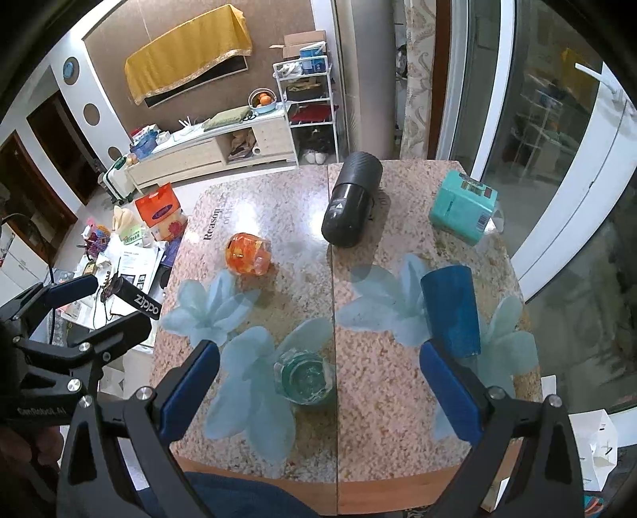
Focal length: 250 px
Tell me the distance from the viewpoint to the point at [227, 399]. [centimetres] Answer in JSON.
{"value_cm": 29.5}
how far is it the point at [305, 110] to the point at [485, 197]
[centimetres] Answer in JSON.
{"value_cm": 163.6}
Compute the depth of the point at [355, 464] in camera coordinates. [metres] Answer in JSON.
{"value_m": 0.233}
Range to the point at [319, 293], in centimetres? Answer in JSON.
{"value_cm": 36.1}
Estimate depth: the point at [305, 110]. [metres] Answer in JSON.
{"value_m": 1.490}
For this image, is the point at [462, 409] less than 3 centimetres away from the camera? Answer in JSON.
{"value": false}
